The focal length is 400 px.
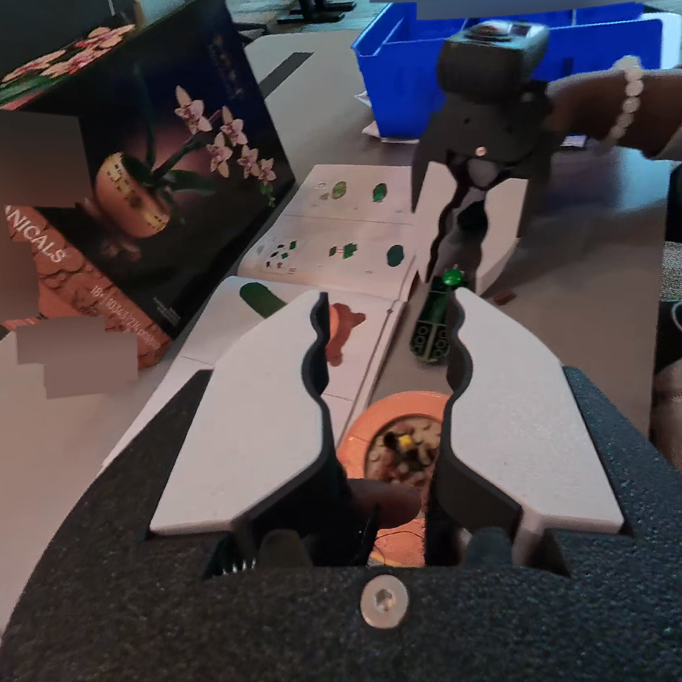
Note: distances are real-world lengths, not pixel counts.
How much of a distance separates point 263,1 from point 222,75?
13.323 ft

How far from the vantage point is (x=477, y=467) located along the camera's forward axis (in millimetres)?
69

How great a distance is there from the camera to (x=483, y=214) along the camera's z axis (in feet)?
1.152

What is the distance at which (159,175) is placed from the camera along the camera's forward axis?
328 mm

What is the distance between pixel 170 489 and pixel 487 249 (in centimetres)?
27.3

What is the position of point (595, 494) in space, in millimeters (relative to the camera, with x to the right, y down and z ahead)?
(42, 25, 63)

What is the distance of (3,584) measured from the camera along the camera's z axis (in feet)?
0.958

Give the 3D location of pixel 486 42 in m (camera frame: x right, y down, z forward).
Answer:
(0.071, -0.145, 0.182)

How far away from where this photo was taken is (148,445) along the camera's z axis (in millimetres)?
81

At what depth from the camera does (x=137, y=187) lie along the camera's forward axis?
315 mm

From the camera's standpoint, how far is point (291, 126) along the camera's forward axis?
22.35 inches

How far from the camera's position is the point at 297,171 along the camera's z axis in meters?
0.495

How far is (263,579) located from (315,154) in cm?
52.5

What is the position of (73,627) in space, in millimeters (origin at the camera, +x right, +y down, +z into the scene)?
(-33, 36, 57)

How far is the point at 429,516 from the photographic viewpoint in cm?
17.4

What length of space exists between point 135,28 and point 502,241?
0.302 meters
